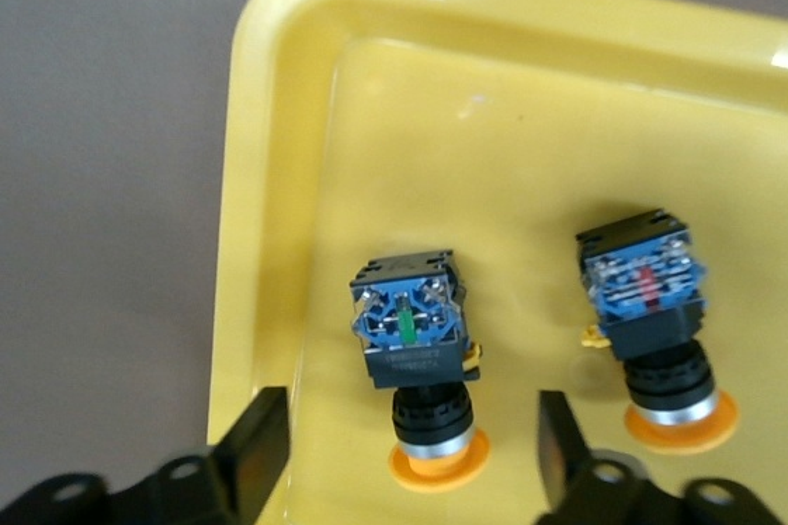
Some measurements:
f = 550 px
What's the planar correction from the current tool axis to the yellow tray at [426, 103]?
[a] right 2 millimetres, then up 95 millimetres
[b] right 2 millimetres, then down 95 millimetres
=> a
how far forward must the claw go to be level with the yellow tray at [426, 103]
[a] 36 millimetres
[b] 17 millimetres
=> a
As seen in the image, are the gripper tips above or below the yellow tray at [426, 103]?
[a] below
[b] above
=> a
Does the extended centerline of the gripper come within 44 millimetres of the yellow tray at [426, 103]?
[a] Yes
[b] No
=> b
